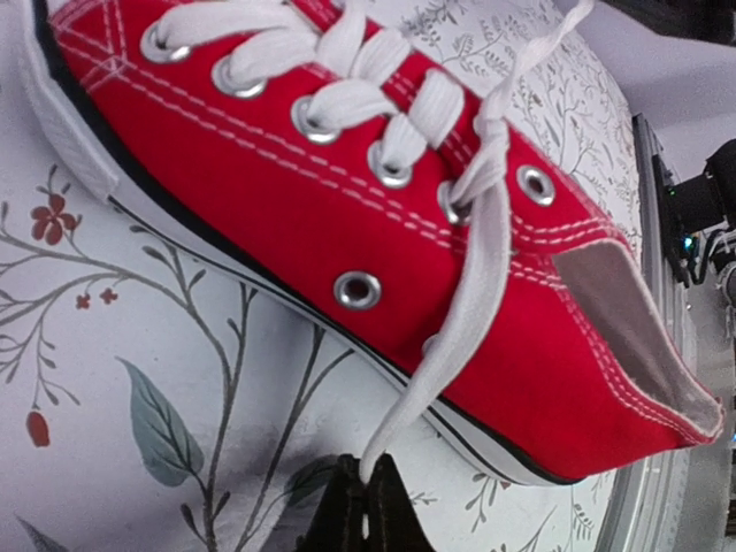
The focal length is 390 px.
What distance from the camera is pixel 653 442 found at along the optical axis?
0.273 feet

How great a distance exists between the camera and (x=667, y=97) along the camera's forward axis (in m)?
0.440

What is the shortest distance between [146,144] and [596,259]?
0.097 meters

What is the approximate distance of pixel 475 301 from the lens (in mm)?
66

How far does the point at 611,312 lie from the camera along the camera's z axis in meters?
0.090

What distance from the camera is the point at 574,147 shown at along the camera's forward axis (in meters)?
0.246

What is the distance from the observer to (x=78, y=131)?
59 mm

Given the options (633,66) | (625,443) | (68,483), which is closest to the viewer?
(68,483)

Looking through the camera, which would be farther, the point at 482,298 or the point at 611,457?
the point at 611,457

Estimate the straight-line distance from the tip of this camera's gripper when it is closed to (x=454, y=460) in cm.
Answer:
4.0

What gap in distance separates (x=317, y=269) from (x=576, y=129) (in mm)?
282

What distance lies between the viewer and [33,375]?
0.064m

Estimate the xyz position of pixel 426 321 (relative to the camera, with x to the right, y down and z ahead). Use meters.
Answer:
(0.011, 0.009, 0.071)

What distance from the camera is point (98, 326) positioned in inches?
3.00

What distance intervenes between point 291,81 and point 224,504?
9.4cm

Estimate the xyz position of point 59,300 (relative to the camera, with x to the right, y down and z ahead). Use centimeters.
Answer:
(-7.1, 0.7, 7.2)

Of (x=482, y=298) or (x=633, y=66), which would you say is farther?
(x=633, y=66)

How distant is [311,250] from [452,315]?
2.7cm

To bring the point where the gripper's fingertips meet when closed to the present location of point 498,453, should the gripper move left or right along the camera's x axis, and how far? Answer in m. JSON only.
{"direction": "right", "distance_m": 0.037}

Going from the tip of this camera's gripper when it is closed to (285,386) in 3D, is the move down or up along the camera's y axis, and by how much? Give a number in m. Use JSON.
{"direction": "up", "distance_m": 0.022}

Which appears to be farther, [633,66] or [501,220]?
[633,66]

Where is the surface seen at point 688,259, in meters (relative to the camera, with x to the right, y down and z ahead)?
(0.379, -0.013, 0.352)

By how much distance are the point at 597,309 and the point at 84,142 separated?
12.5cm

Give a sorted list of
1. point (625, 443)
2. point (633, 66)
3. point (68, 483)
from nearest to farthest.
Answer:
point (68, 483)
point (625, 443)
point (633, 66)

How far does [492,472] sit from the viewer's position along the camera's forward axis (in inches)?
4.41

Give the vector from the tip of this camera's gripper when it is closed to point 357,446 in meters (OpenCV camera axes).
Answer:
(-0.002, -0.003, 0.009)

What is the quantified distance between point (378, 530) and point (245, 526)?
0.040 meters
